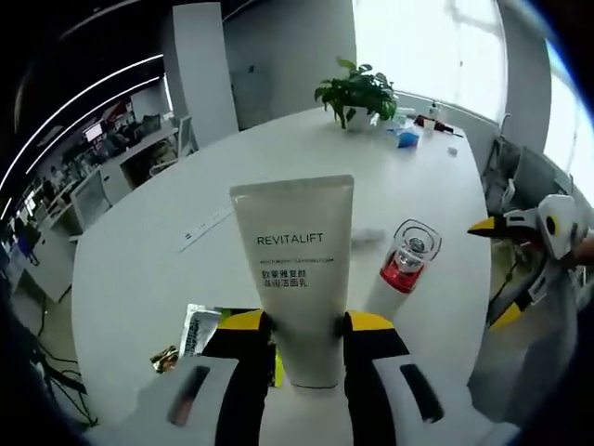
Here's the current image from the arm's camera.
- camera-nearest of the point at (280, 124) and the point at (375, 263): the point at (375, 263)
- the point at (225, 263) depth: 0.339 m
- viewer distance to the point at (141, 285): 0.298 m
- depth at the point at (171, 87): 1.908 m
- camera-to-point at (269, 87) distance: 2.579 m
